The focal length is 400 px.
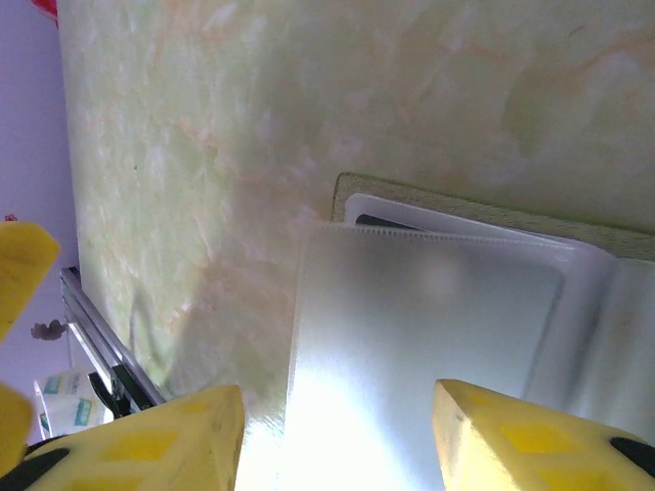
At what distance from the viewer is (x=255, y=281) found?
0.649 ft

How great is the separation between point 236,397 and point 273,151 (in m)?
0.112

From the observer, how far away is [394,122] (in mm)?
127

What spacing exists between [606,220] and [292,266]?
11.7 cm

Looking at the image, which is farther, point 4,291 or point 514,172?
point 4,291

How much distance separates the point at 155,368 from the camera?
1.070 feet

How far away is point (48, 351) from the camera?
0.551 m

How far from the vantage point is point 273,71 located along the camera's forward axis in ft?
0.541

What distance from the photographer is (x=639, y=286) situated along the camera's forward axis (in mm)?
86

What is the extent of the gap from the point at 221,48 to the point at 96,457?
181 mm

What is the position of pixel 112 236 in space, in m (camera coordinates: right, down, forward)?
(-0.196, -0.008, 0.356)

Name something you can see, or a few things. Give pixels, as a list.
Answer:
- clear plastic sleeve [430, 327]

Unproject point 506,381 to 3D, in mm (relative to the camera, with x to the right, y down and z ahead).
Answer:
(46, 35, 104)

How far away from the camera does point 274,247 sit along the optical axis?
0.182 meters

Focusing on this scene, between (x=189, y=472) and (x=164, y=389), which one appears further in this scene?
(x=164, y=389)

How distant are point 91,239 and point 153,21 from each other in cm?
25.3

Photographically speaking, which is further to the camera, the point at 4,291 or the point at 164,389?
the point at 164,389

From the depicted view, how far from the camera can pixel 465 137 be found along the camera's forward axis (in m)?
0.111
